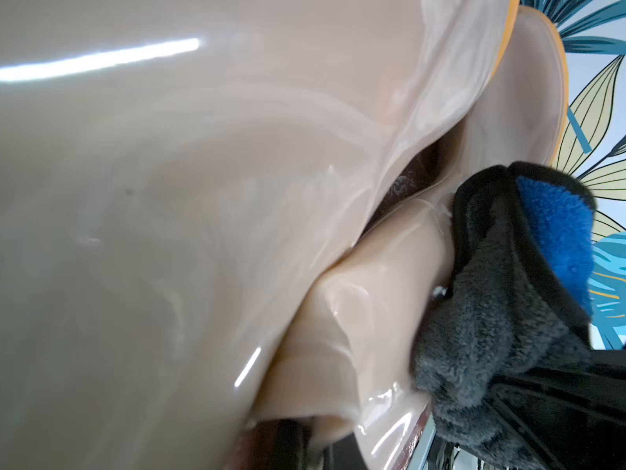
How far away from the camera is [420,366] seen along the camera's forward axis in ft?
0.419

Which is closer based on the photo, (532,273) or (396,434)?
(532,273)

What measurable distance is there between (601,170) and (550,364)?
1.761ft

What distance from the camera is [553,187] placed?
117 mm

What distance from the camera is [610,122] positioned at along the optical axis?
431mm

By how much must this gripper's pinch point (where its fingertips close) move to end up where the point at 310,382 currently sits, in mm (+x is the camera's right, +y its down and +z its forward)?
(-1, -11, -22)

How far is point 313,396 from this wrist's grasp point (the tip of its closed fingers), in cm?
2.5

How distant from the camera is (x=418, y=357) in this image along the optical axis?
5.01 inches

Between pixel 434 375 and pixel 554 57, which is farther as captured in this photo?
pixel 554 57

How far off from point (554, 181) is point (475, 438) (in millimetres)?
127

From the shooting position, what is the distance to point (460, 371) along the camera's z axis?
12.0cm

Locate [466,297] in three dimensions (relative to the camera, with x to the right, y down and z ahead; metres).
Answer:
(0.072, 0.028, 0.123)

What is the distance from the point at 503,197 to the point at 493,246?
2.4cm

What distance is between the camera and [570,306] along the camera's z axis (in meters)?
0.106

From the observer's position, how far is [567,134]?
0.467 meters

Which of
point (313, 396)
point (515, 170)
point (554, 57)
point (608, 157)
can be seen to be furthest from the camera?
point (608, 157)

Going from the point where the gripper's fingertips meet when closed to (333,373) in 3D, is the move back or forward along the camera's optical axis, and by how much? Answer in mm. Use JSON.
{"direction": "back", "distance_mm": 20}

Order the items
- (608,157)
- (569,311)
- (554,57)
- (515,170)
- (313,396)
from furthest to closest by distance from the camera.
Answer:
(608,157) > (554,57) > (515,170) > (569,311) > (313,396)

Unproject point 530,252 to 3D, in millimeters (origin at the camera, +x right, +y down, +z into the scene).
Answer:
(96, 7, 116)

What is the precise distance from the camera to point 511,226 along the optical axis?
124mm

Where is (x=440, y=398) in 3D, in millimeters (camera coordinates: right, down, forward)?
(65, 78, 135)

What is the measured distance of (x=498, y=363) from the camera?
0.121m

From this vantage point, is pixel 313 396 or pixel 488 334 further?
pixel 488 334

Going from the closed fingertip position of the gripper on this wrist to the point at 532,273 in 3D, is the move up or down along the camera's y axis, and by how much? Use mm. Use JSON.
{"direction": "up", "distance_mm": 34}

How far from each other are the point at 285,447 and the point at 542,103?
0.822 ft

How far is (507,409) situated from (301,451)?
11.9cm

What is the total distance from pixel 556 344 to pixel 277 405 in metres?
0.120
